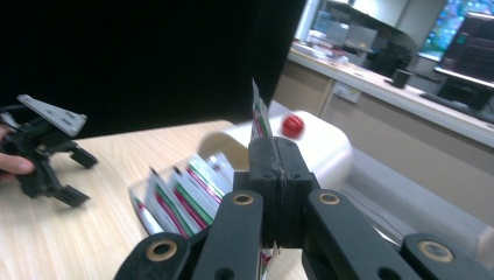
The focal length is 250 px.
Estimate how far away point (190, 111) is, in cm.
116.2
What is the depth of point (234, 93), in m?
1.283
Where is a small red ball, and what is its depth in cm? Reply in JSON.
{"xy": [293, 127], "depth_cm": 26.0}
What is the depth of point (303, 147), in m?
0.256
